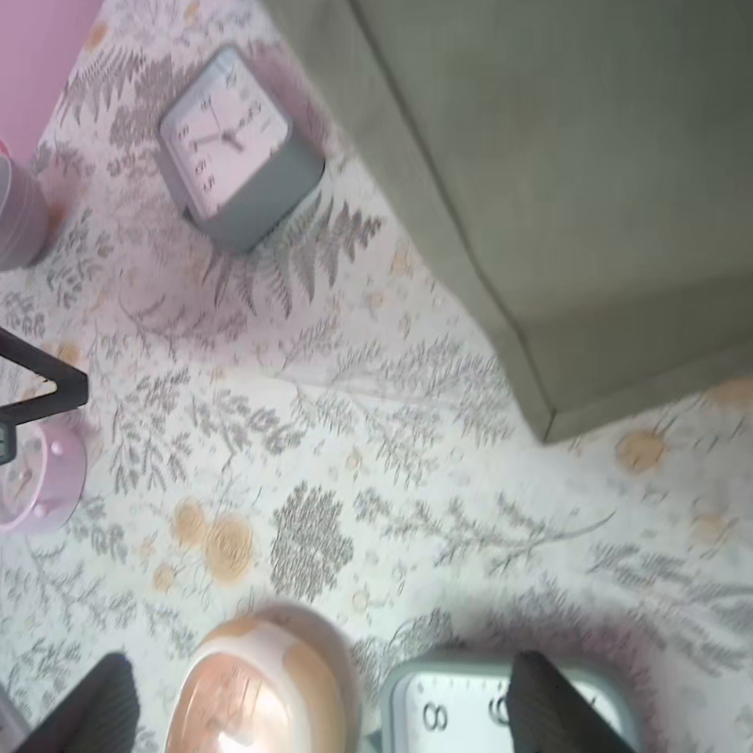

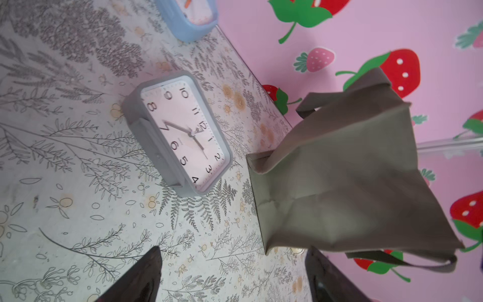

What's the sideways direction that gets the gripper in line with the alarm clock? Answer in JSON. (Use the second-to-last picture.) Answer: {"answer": "left"}
